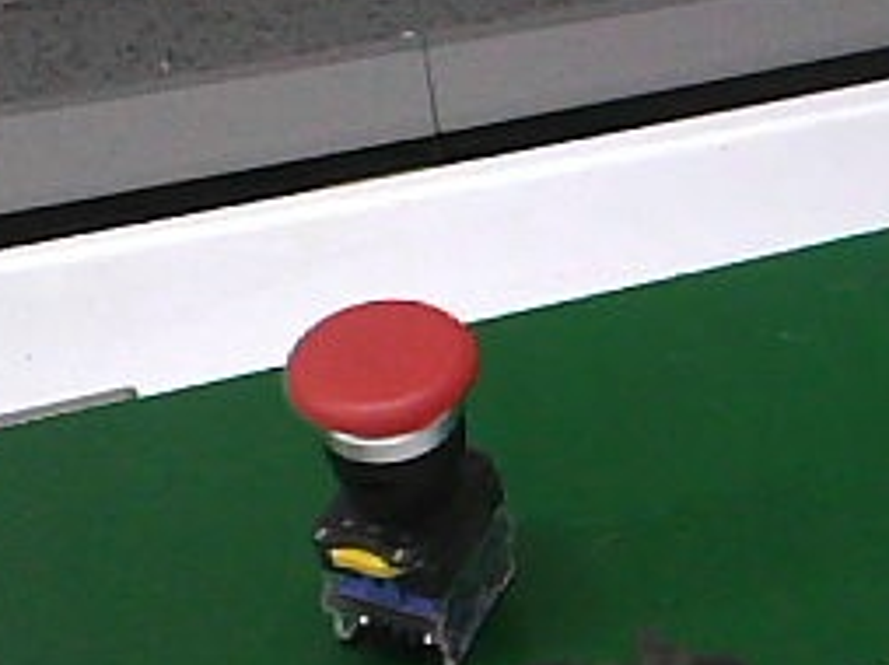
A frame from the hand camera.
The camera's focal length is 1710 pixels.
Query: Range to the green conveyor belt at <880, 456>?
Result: 0.412 m, roughly.
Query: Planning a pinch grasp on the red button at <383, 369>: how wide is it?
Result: About 0.036 m across.
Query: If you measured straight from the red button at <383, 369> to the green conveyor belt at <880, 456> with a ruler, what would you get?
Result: roughly 0.140 m
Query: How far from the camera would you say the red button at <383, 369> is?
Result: Roughly 0.324 m.
